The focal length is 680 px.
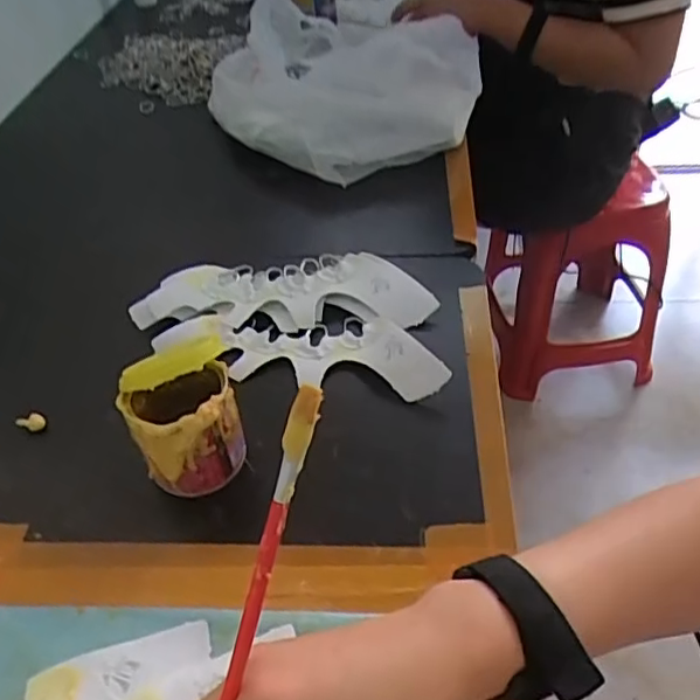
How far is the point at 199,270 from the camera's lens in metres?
0.591

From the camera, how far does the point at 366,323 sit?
549 millimetres

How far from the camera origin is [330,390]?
1.684 feet

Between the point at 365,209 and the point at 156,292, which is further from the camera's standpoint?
the point at 365,209

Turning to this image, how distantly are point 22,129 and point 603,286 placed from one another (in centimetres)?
140.5

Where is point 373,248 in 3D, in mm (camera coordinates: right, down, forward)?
(26, -111, 744)

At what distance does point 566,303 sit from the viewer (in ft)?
5.616

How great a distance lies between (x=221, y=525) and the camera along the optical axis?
43.5 centimetres

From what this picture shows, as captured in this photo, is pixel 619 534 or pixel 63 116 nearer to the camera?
pixel 619 534

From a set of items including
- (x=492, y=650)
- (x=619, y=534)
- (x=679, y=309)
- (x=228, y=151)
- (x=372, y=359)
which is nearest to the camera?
(x=492, y=650)

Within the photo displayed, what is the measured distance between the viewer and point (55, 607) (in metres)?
0.400

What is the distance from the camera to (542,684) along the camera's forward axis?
0.942ft

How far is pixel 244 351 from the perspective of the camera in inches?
21.26

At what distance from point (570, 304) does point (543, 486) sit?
61.1cm

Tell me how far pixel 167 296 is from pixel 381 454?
23.0cm

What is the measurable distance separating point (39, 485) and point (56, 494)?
0.69 inches

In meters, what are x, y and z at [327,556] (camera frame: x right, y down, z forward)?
(-0.013, 0.125, 0.413)

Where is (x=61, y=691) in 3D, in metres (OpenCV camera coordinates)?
(-0.151, 0.179, 0.362)

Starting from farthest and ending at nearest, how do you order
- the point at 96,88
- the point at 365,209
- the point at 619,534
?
the point at 96,88 → the point at 365,209 → the point at 619,534

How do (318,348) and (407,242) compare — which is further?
(407,242)

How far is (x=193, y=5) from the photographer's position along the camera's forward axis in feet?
3.622

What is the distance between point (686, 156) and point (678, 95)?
0.822 meters

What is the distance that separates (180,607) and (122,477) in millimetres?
105
